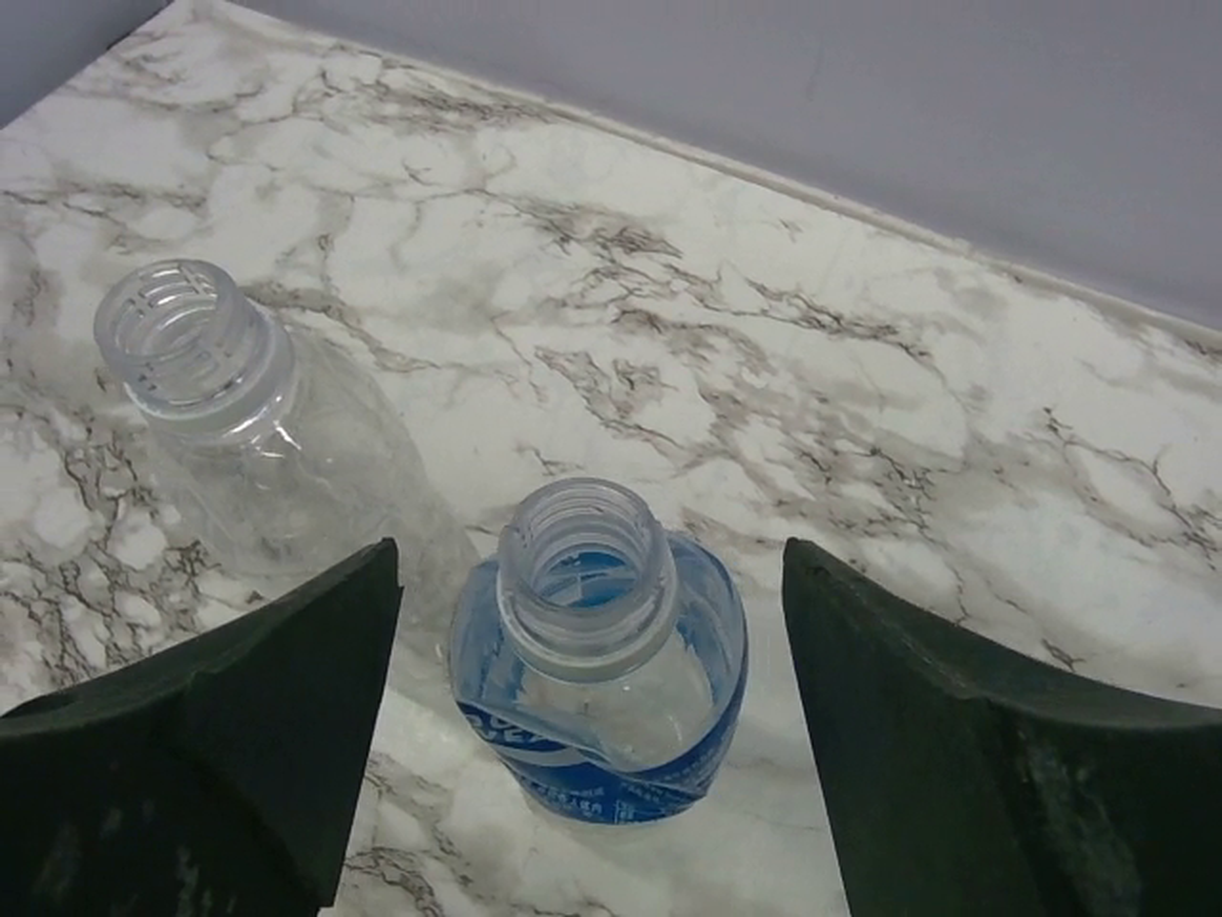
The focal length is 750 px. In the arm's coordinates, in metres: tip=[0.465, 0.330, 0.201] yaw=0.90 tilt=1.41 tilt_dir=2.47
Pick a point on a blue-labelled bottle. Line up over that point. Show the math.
Blue-labelled bottle: pixel (600, 635)
Where the gripper would land: (587, 562)
Gap right in the image ≈ 0.003 m
Gap up in the image ≈ -0.020 m
Image right, in the arm's axes = (cos(yaw), sin(yaw)) = (cos(0.90), sin(0.90)) = (0.622, 0.783)
Image up, in the arm's axes = (-sin(yaw), cos(yaw)) = (-0.783, 0.622)
Move = gap right × image right + gap up × image up = 0.003 × (0.622, 0.783) + (-0.020) × (-0.783, 0.622) = (0.018, -0.010) m
Goal = tip + move = (0.465, 0.330) + (0.018, -0.010) = (0.483, 0.320) m
Distance to move = √(0.018² + (-0.010)²) = 0.021 m
Lined up before moving (within 0.02 m)? 0.021 ≥ 0.02, so no
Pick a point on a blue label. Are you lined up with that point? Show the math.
Blue label: pixel (579, 788)
Where the gripper would land: (587, 562)
Gap right in the image ≈ -0.003 m
Gap up in the image ≈ -0.037 m
Image right, in the arm's axes = (cos(yaw), sin(yaw)) = (cos(0.90), sin(0.90)) = (0.622, 0.783)
Image up, in the arm's axes = (-sin(yaw), cos(yaw)) = (-0.783, 0.622)
Move = gap right × image right + gap up × image up = -0.003 × (0.622, 0.783) + (-0.037) × (-0.783, 0.622) = (0.027, -0.025) m
Goal = tip + move = (0.465, 0.330) + (0.027, -0.025) = (0.492, 0.305) m
Distance to move = √(0.027² + (-0.025)²) = 0.037 m
Lined up (within 0.02 m)? 0.037 ≥ 0.02, so no
